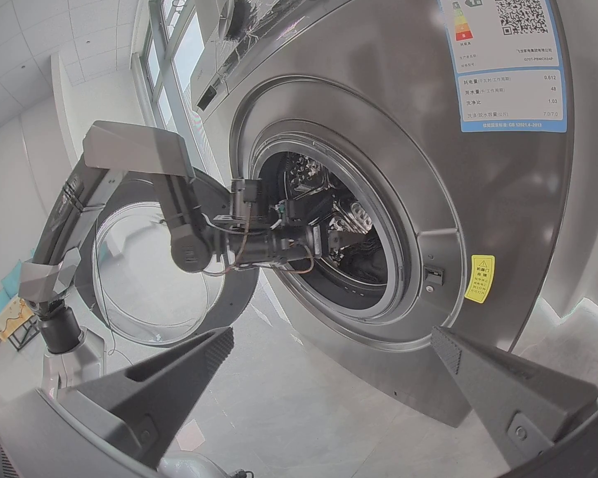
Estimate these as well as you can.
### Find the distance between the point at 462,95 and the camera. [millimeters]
Estimated at 89 mm.

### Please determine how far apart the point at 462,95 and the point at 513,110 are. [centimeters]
Somewhere around 3.3 cm.

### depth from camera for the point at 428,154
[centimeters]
Its depth is about 12.9 cm.

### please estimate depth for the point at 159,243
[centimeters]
It's roughly 40.4 cm from the lens.

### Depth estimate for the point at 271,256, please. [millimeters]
Close to 307 mm.

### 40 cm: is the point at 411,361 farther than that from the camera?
No

